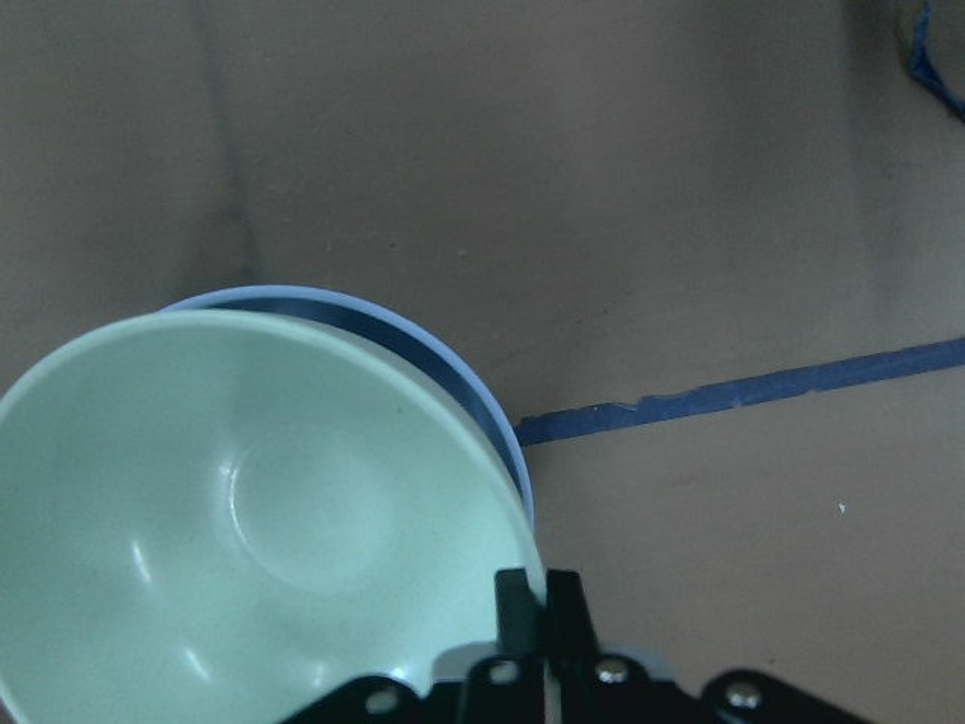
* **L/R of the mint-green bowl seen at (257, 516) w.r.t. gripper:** left
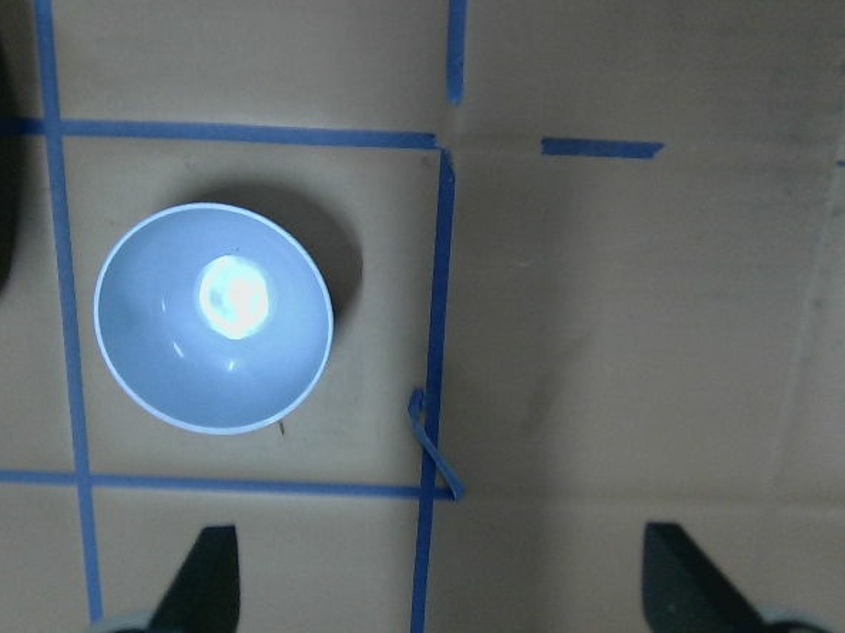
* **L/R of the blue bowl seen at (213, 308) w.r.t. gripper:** left
